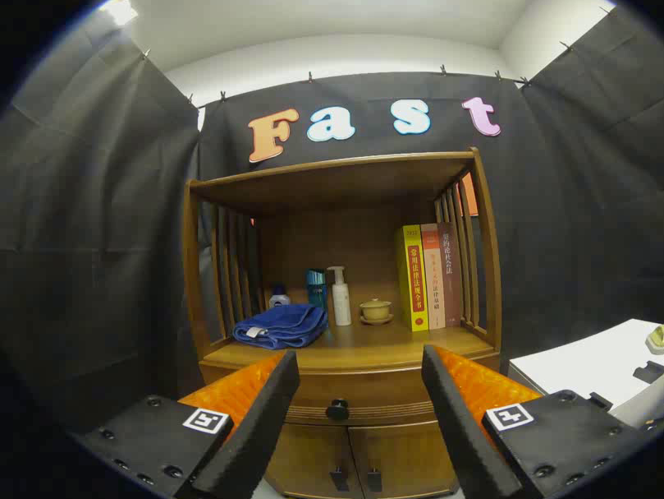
Q1. Give an estimate of the distance between the countertop at pixel (362, 346) and the small yellow lidded cup at pixel (375, 309). Use m.
A1. 0.188 m

Q2. Camera distance of the white pump bottle at pixel (340, 296) (m)?
A2. 0.746 m

Q3. Which one is farther, camera-wise: the dark round knob at pixel (338, 409) or the folded blue towel at pixel (281, 326)?
A3. The folded blue towel

